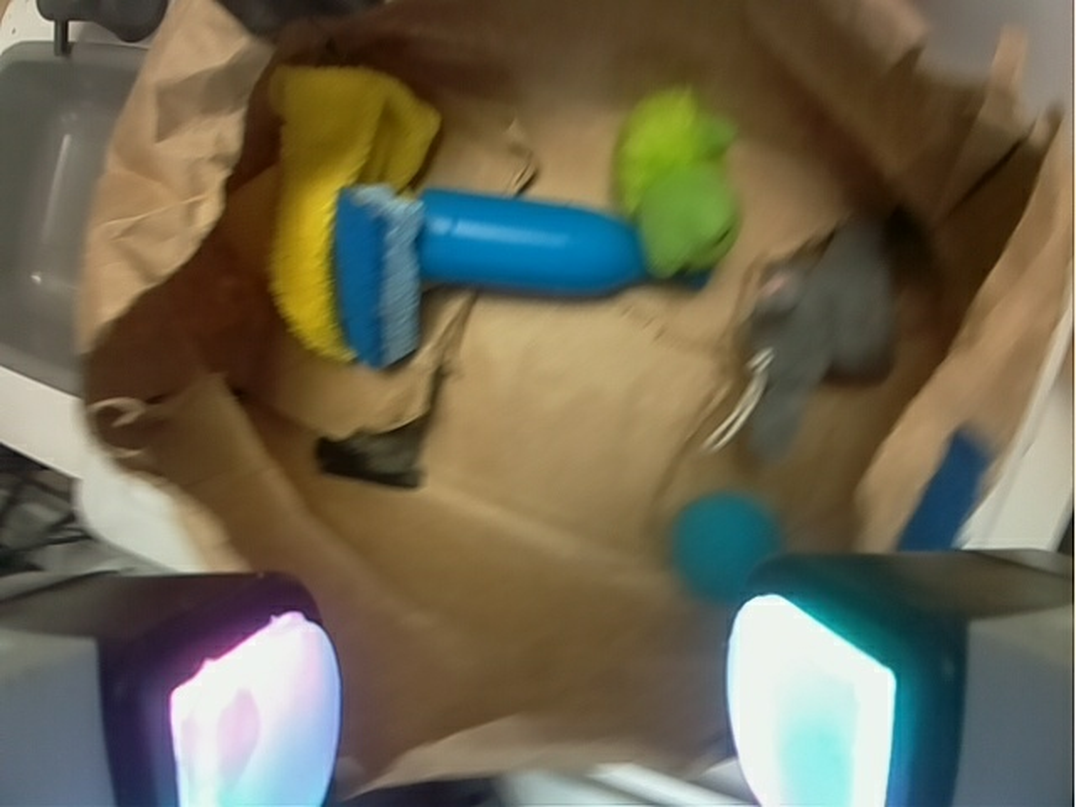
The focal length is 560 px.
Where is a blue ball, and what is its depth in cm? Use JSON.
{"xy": [725, 542], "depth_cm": 19.2}
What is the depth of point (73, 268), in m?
0.343
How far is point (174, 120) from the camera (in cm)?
13.4
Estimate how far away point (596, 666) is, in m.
0.180
